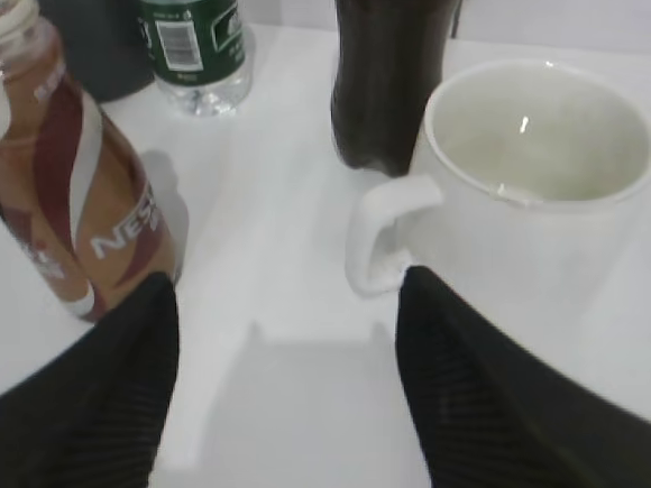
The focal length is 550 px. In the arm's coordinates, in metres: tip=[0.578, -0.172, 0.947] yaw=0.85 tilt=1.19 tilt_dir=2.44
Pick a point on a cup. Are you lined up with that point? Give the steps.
Cup: pixel (502, 146)
Where the gripper would land, going straight down: (305, 482)
Gap right in the picture ≈ 0.092 m
Gap up in the picture ≈ 0.112 m
Picture right, in the arm's axes = (cos(yaw), sin(yaw)) = (cos(0.85), sin(0.85)) = (0.660, 0.751)
Picture up, in the arm's axes = (-sin(yaw), cos(yaw)) = (-0.751, 0.660)
Move = gap right * picture right + gap up * picture up = 0.092 * (0.660, 0.751) + 0.112 * (-0.751, 0.660) = (-0.023, 0.143) m
New position = tip + move = (0.578, -0.172) + (-0.023, 0.143) = (0.555, -0.029) m
Distance to move = sqrt((-0.023)^2 + 0.143^2) = 0.145 m
Lined up (within 0.02 m)? 0.145 >= 0.02, so no
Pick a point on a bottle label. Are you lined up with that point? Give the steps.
Bottle label: pixel (195, 44)
Where the gripper would land, going straight down: (305, 482)
Gap right in the picture ≈ -0.050 m
Gap up in the picture ≈ 0.208 m
Picture right, in the arm's axes = (cos(yaw), sin(yaw)) = (cos(0.85), sin(0.85)) = (0.660, 0.751)
Picture up, in the arm's axes = (-sin(yaw), cos(yaw)) = (-0.751, 0.660)
Move = gap right * picture right + gap up * picture up = -0.050 * (0.660, 0.751) + 0.208 * (-0.751, 0.660) = (-0.189, 0.100) m
New position = tip + move = (0.578, -0.172) + (-0.189, 0.100) = (0.389, -0.072) m
Distance to move = sqrt((-0.189)^2 + 0.100^2) = 0.214 m
Lined up (within 0.02 m)? 0.214 >= 0.02, so no
